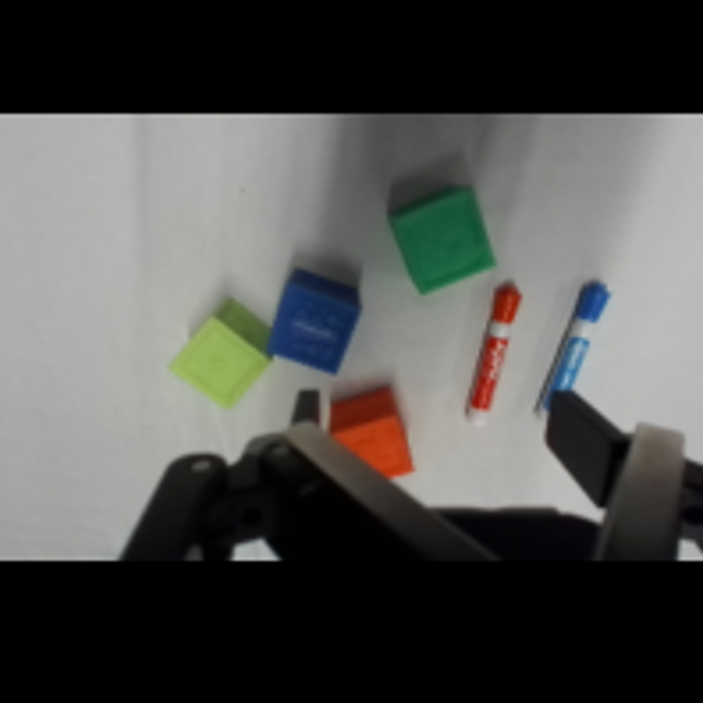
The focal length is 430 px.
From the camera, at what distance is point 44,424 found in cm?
39.4

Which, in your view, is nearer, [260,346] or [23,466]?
[260,346]

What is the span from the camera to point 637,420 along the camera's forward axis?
0.404 m

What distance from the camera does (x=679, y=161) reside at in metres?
0.324

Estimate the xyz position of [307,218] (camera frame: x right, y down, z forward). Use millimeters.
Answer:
(-35, -105, 334)

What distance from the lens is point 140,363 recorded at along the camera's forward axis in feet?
1.229

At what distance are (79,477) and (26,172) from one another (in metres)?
0.275

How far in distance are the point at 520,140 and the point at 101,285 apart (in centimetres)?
34.8

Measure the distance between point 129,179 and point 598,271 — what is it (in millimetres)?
378

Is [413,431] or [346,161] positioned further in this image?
[413,431]

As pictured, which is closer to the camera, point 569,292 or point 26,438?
point 569,292

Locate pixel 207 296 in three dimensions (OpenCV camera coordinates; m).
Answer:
(-0.119, -0.046, 0.355)

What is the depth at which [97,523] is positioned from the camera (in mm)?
435

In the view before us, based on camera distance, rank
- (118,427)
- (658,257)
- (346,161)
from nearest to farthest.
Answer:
1. (346,161)
2. (658,257)
3. (118,427)

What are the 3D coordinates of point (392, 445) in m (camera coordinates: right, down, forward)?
(0.033, 0.076, 0.350)

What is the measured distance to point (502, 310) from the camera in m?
0.352

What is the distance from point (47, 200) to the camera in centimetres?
32.6

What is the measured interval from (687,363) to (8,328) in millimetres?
590

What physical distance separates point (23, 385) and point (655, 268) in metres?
0.551

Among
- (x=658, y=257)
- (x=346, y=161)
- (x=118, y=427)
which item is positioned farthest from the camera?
(x=118, y=427)

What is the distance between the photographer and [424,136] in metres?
0.315

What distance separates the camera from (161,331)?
0.365 meters

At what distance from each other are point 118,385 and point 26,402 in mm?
87
